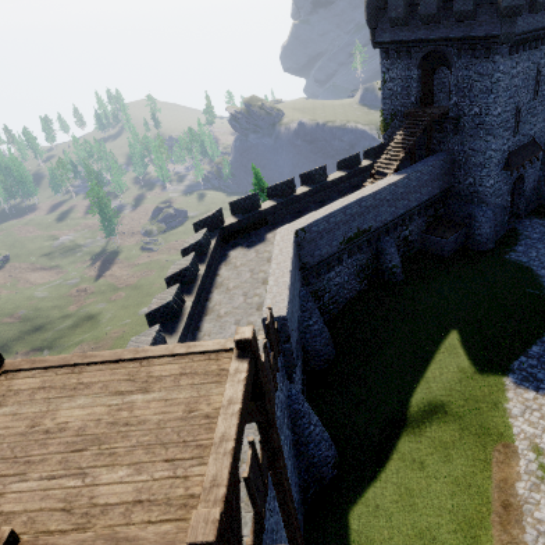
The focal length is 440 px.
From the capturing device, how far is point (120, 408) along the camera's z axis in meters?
6.01

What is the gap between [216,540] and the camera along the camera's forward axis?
3.89 metres

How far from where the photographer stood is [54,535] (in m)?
4.52

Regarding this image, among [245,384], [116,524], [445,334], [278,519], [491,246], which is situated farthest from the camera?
[491,246]

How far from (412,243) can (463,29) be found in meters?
14.4

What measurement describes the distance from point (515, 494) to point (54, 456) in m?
17.1

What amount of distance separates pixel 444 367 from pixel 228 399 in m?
20.0

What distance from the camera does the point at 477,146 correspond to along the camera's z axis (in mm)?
31128

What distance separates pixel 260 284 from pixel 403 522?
12228 millimetres

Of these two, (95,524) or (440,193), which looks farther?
(440,193)

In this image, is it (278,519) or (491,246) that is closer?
(278,519)

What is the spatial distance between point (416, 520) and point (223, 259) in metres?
15.8

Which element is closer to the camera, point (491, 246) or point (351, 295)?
point (351, 295)

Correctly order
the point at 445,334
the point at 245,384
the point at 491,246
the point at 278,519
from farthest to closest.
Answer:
the point at 491,246, the point at 445,334, the point at 278,519, the point at 245,384

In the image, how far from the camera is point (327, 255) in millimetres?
26445

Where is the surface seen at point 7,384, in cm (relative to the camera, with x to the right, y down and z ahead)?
(-378, 165, 690)

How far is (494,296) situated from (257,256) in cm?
1524

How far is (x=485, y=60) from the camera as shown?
28544 millimetres

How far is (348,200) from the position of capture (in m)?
26.9

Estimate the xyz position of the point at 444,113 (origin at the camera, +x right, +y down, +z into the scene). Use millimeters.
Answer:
(12332, -11276, 31237)

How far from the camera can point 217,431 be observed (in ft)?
17.2

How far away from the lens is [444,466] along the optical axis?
1847 centimetres

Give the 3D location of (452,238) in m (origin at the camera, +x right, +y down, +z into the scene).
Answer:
(13.67, -2.54, 32.38)
